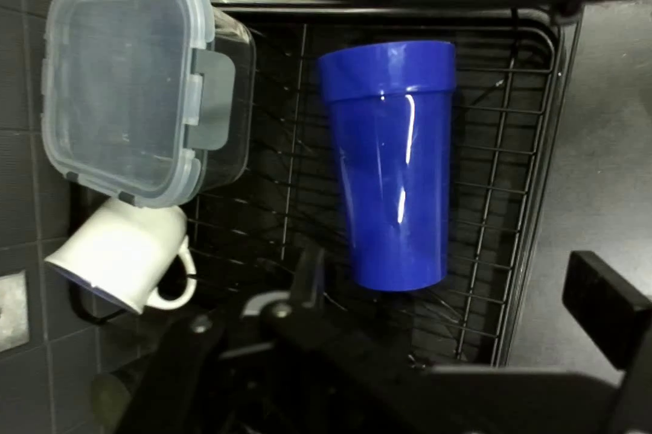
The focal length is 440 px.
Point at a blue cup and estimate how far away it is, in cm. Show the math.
Pixel: (393, 169)
Endpoints: (385, 43), (407, 291)
Span in the image = sqrt((407 - 385)**2 + (291 - 43)**2) = 249 px
True span ~ 15.2 cm
Distance = focal length * true span / span in the image = 440 * 15.2 / 249 = 26.9 cm
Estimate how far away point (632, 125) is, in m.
0.319
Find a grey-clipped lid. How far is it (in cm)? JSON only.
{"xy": [121, 97], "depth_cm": 31.3}
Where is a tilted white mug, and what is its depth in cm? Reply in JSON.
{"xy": [128, 247], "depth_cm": 38.3}
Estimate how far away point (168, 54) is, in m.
0.285
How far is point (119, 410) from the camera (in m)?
0.387
